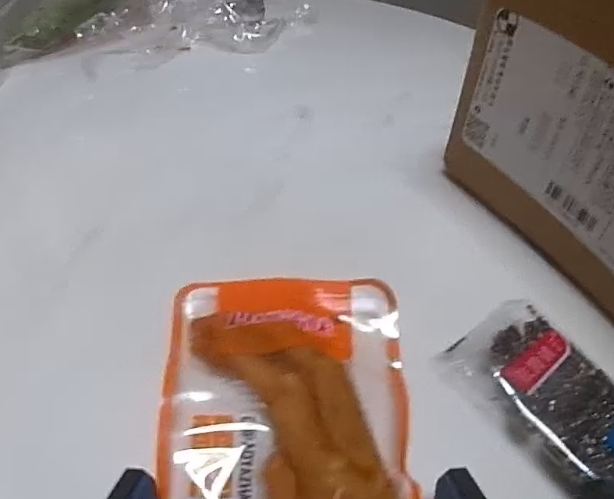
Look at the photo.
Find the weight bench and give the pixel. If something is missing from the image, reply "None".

None

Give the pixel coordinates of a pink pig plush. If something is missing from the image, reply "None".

None

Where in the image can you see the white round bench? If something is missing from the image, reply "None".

(50, 260)

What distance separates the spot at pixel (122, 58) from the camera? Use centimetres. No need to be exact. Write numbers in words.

thirty-nine centimetres

